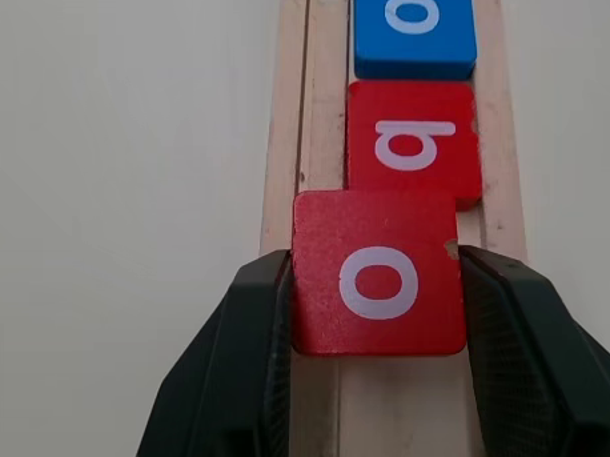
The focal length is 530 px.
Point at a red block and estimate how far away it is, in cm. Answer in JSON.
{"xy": [376, 269], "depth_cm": 9.2}
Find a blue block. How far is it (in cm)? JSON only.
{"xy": [414, 31], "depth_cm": 11.6}
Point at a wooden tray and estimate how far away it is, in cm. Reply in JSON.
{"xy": [385, 440], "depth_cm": 9.8}
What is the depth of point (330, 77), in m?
0.125
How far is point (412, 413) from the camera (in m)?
0.100
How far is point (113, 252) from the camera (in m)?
0.125
